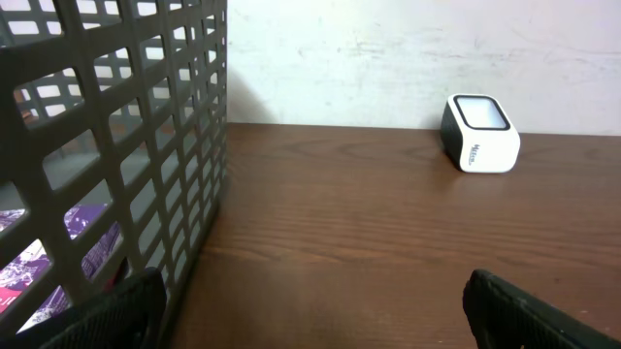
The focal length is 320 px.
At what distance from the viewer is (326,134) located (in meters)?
0.580

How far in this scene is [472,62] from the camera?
54.9 centimetres

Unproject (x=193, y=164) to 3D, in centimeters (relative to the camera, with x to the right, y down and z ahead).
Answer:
(-9.6, -0.9, 25.3)

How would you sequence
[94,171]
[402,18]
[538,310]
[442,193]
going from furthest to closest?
[402,18], [442,193], [94,171], [538,310]

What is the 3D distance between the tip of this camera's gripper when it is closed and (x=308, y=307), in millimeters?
199

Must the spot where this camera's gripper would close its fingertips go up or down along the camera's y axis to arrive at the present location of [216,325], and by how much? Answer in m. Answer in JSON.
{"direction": "down", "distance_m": 0.090}

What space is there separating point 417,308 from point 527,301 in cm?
23.0

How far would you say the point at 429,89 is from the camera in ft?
1.889

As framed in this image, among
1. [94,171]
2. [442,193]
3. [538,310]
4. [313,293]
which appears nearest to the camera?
[538,310]

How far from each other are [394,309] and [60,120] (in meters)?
0.270

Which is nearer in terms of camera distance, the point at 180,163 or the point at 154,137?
the point at 154,137

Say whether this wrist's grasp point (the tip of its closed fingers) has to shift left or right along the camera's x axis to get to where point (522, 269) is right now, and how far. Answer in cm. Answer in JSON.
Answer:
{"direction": "right", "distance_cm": 21.6}

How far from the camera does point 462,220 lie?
1.261 feet

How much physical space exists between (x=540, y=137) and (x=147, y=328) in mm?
723

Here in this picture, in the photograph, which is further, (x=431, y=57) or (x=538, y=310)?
(x=431, y=57)

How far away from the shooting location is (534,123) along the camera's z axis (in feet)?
2.002

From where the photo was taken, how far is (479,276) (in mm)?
89

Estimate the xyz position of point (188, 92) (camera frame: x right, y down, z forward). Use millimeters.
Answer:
(-88, -58, 221)

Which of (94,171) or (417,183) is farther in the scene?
(417,183)

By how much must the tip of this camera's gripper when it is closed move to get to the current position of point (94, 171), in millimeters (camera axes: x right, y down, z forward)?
(-88, -35, 31)

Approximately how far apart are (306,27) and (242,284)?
419mm

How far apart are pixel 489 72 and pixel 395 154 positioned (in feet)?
0.773

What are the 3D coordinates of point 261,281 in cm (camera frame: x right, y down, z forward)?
(-4.9, 10.1, 29.8)

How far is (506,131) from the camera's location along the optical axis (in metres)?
0.461

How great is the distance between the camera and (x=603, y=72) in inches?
21.94

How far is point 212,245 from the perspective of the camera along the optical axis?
1.098 feet
